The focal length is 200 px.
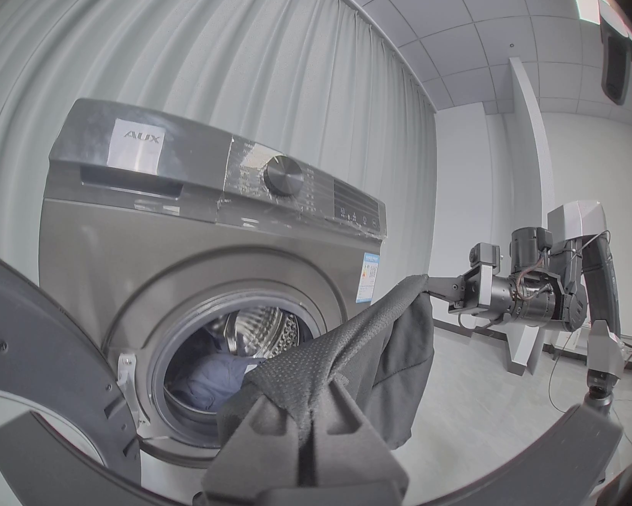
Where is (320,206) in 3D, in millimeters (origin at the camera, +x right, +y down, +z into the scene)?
(7, -77, 325)

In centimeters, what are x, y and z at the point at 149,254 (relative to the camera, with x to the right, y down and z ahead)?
(-18.8, 0.1, 18.2)

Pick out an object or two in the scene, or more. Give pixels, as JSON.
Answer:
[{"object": "garment", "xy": [363, 344]}]

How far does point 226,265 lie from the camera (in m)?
0.253

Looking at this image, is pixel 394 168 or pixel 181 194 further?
pixel 394 168

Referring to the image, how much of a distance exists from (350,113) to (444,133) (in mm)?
2024

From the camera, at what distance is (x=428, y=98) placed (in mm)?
2094

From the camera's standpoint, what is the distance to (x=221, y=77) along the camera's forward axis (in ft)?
2.070

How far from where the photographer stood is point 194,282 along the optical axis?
227 millimetres

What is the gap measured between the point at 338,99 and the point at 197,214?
128.7 centimetres

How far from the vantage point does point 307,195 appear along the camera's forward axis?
1.012 ft

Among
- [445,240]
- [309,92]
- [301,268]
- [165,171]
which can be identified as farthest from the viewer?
[445,240]

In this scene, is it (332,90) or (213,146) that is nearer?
(213,146)

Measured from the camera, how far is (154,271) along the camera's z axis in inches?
7.35

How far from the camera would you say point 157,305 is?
19.8 centimetres

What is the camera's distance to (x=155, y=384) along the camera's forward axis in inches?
7.47

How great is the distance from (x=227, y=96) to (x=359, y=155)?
33.62 inches

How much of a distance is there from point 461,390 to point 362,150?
167.9cm
